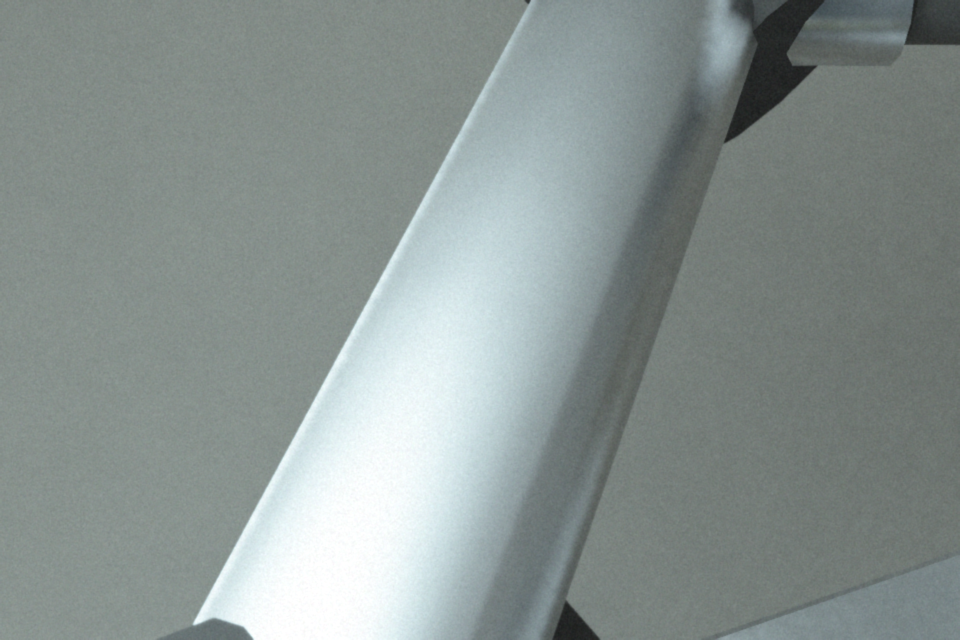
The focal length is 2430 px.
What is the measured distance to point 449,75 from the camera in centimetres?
156.2

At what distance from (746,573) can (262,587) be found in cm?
101.8

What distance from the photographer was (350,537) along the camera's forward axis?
46.4 cm

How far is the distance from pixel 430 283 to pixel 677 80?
0.430ft

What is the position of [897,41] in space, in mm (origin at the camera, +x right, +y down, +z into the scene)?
(130, -87, 759)

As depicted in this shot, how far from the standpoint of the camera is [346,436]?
49.7 centimetres

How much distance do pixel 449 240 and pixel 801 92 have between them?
102.9cm

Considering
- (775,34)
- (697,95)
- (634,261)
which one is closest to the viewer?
(634,261)

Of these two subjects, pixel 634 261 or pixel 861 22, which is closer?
pixel 634 261

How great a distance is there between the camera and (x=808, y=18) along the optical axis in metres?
0.749

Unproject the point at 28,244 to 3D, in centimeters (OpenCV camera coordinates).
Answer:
(-28.2, -4.7, 151.8)

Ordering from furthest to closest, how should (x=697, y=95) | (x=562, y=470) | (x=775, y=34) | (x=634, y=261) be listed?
1. (x=775, y=34)
2. (x=697, y=95)
3. (x=634, y=261)
4. (x=562, y=470)

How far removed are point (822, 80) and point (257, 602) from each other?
1.161 metres

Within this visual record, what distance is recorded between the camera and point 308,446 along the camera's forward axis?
503mm

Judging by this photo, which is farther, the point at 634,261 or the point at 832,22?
the point at 832,22

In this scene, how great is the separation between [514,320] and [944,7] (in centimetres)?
28.0

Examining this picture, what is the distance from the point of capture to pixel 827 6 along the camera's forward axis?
748 mm

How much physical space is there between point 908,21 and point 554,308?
0.255 m

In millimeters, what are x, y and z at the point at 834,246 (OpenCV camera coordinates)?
(222, -46, 1524)

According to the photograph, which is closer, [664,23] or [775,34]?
[664,23]

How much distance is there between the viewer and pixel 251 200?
5.021 feet

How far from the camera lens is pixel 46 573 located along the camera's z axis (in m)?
1.445

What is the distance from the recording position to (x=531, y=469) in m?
0.501
